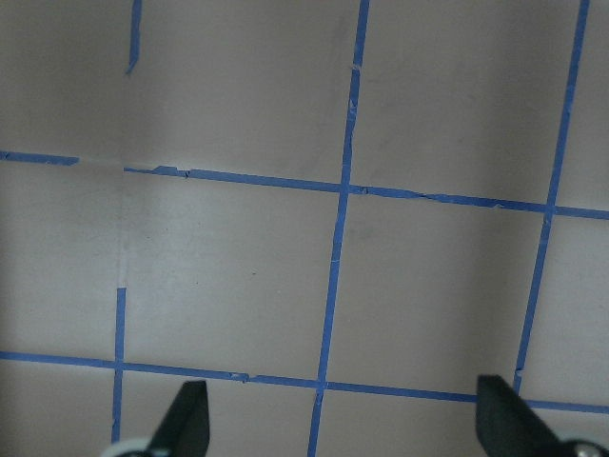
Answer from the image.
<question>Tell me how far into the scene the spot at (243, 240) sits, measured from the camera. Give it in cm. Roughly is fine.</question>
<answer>approx. 51cm</answer>
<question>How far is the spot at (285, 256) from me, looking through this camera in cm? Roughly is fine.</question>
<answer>approx. 52cm</answer>
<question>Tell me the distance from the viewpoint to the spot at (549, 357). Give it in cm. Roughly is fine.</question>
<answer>approx. 54cm</answer>
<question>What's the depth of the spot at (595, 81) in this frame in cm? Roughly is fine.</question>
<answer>approx. 49cm</answer>
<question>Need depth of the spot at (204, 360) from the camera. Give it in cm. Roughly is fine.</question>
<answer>approx. 54cm</answer>
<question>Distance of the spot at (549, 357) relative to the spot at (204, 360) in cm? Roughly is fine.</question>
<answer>approx. 42cm</answer>
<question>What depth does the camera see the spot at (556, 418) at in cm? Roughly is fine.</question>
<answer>approx. 55cm</answer>
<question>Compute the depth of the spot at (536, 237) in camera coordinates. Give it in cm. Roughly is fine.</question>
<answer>approx. 51cm</answer>
